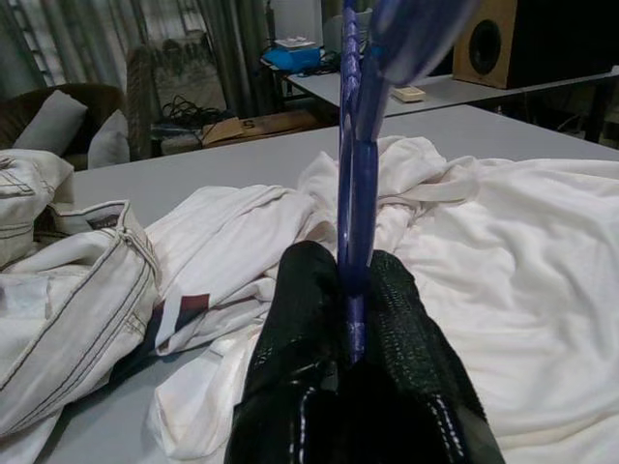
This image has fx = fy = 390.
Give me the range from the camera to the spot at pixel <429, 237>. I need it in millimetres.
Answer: roughly 354 millimetres
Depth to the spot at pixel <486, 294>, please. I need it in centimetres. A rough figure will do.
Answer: roughly 29 centimetres
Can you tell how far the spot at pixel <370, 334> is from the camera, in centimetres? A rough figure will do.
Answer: roughly 7 centimetres
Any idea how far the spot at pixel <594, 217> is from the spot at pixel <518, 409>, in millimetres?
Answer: roughly 164 millimetres
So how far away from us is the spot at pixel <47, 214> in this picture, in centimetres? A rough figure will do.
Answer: roughly 32 centimetres
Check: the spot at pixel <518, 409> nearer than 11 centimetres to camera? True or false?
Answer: false
